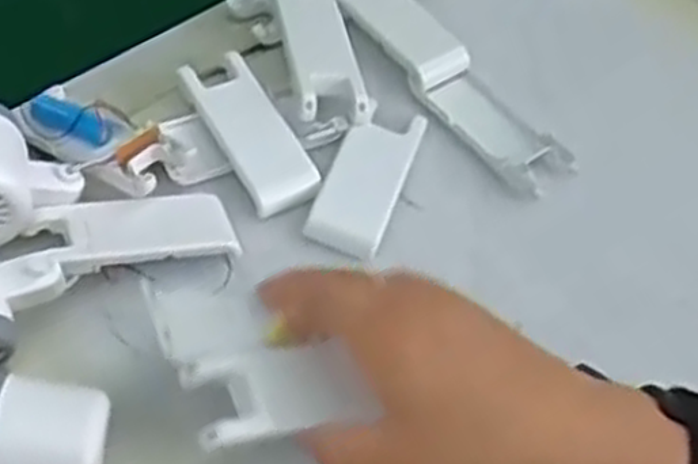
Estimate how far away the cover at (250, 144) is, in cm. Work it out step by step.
Endpoints: (187, 65), (276, 214)
Physical size ≈ 9.3 cm
Size in the image = √((276 - 187)² + (214 - 65)²) = 174 px
Focal length ≈ 1020 px
Distance = focal length × physical size / size in the image = 1020 × 9.3 / 174 = 54.5 cm
